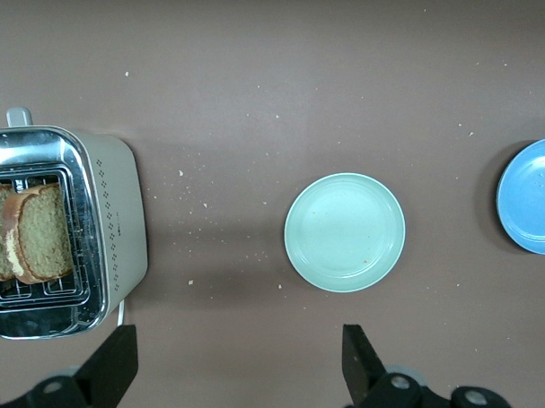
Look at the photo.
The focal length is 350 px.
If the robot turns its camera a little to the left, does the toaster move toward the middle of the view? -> yes
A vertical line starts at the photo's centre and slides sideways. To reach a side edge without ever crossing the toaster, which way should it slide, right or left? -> right
